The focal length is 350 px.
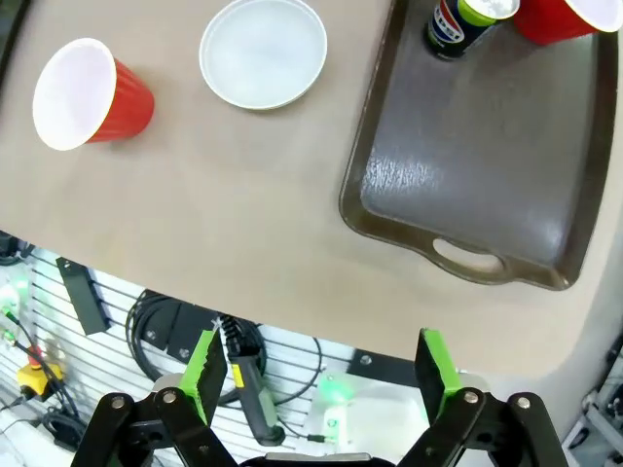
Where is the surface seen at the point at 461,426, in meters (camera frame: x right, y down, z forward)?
(0.038, 0.049, 0.079)

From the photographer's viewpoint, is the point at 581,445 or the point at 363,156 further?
the point at 581,445

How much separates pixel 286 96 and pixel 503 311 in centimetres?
32.7

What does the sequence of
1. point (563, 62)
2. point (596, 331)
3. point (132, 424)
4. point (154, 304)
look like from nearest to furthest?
point (132, 424)
point (563, 62)
point (154, 304)
point (596, 331)

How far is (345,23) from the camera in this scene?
1.003 ft

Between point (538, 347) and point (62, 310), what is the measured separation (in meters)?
0.767

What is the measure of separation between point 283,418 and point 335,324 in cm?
29.6

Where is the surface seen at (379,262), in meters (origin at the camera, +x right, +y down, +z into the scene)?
(0.063, 0.021, 0.350)

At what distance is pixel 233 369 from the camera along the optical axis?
0.495 metres

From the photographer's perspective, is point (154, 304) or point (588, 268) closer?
point (588, 268)

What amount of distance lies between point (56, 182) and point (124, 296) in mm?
241

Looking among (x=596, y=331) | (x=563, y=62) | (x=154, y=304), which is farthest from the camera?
(x=596, y=331)

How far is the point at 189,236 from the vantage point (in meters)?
0.352

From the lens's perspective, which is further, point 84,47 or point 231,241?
point 231,241

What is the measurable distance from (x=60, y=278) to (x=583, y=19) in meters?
0.804

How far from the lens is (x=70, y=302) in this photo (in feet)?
1.729

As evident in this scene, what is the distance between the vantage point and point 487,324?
0.360 m

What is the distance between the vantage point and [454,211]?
334 millimetres

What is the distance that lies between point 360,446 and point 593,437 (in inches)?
76.72

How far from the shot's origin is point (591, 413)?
50.10 inches

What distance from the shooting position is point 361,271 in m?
0.352

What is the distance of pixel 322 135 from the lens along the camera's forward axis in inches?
12.93

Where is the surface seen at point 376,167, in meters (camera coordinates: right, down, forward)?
(0.057, -0.070, 0.328)
